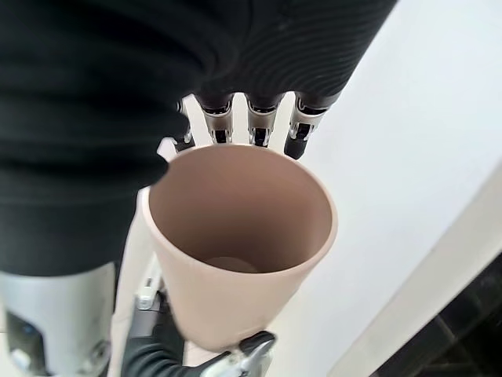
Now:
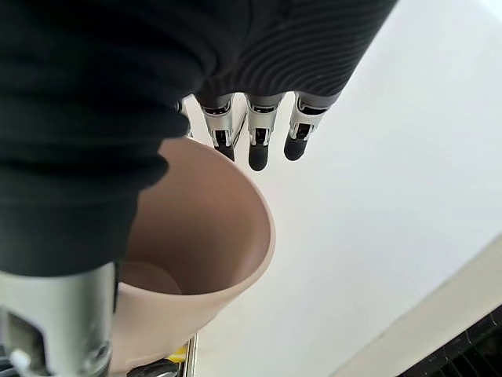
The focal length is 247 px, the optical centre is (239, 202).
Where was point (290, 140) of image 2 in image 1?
on the gripper
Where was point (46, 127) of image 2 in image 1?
on the gripper
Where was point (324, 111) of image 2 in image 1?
on the gripper
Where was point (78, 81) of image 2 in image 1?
on the gripper
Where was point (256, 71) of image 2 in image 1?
on the gripper
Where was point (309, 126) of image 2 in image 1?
on the gripper
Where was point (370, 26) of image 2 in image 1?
on the gripper
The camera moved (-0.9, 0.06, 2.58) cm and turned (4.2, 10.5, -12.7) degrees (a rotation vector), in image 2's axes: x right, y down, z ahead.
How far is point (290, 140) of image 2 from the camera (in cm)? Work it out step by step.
Match in image 1: it moves with the camera, so can't triangulate
Depth ≈ 16.0 cm
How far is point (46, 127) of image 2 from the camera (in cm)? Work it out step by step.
Match in image 1: it moves with the camera, so can't triangulate
Depth ≈ 4.2 cm
